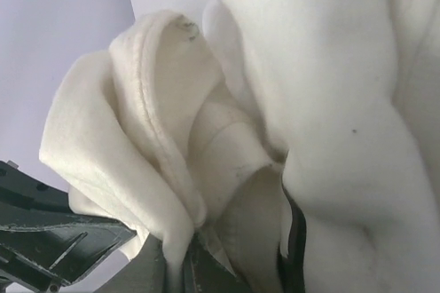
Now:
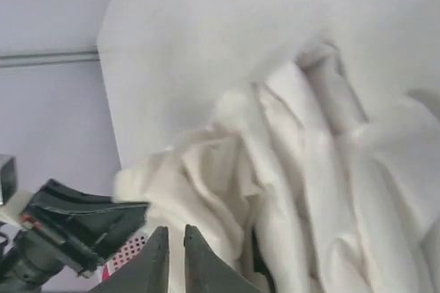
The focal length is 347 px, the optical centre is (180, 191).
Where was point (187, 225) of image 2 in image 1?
moved
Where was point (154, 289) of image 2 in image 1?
on the gripper
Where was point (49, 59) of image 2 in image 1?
out of view
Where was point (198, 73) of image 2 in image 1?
out of view
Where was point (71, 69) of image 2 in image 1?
out of view
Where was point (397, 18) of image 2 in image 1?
out of view
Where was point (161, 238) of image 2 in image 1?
on the gripper
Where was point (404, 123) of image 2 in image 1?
out of view
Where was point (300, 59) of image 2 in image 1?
out of view
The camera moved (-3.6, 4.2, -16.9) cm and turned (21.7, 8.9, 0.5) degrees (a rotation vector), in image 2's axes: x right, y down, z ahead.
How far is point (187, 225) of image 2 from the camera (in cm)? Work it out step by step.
Same point in image 1: it moved, so can't triangulate
Depth by eye ~ 14.5 cm
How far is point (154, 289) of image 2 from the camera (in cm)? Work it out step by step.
Same point in image 1: it moves with the camera, so can't triangulate
Depth by eye ~ 8.1 cm
